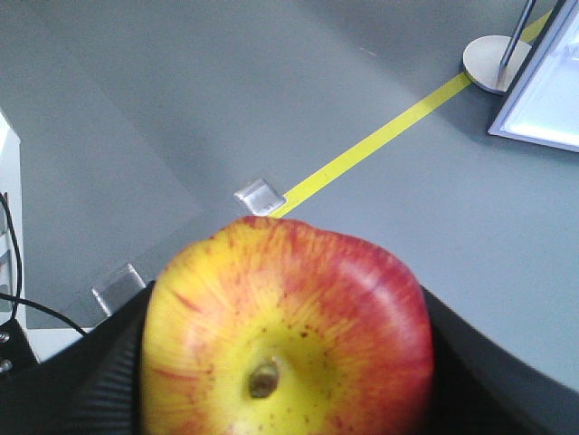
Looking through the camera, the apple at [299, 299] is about 0.09 meters away.
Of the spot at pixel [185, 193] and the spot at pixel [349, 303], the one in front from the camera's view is the spot at pixel [349, 303].
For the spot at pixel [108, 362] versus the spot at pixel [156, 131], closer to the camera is the spot at pixel [108, 362].
